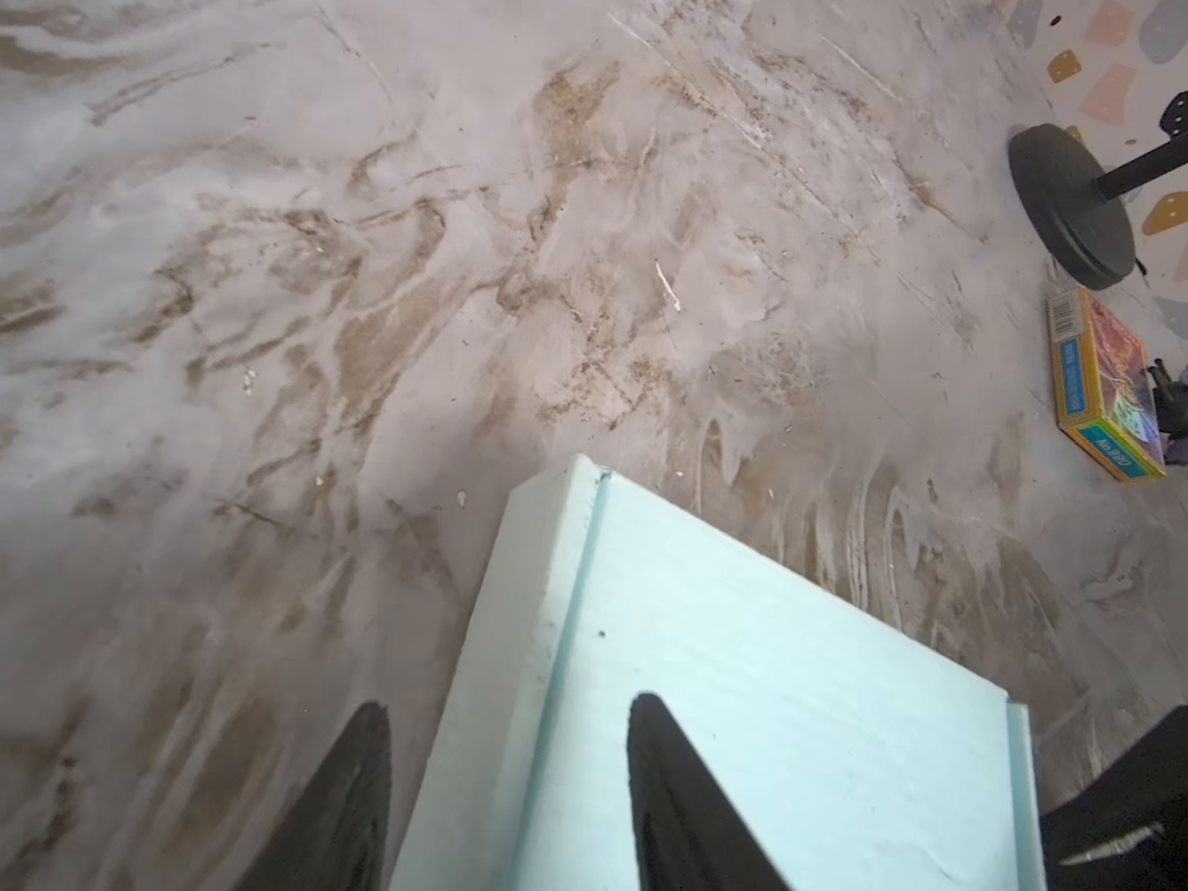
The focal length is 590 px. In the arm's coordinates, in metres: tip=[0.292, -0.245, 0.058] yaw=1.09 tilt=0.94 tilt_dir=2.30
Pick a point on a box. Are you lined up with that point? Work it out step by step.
Box: at (1103, 388)
Where the gripper would land if lowered straight down: (407, 719)
Offset right in the image ~ 0.363 m
Offset up in the image ~ 0.134 m
Image right, in the arm's axes = (cos(yaw), sin(yaw)) = (cos(1.09), sin(1.09)) = (0.462, 0.887)
Image up, in the arm's axes = (-sin(yaw), cos(yaw)) = (-0.887, 0.462)
Move = offset right * image right + offset up * image up = 0.363 * (0.462, 0.887) + 0.134 * (-0.887, 0.462) = (0.049, 0.384) m
New position = tip + move = (0.292, -0.245) + (0.049, 0.384) = (0.341, 0.139) m
Distance to move = sqrt(0.049**2 + 0.384**2) = 0.387 m
Lined up (within 0.02 m)? 0.387 >= 0.02, so no
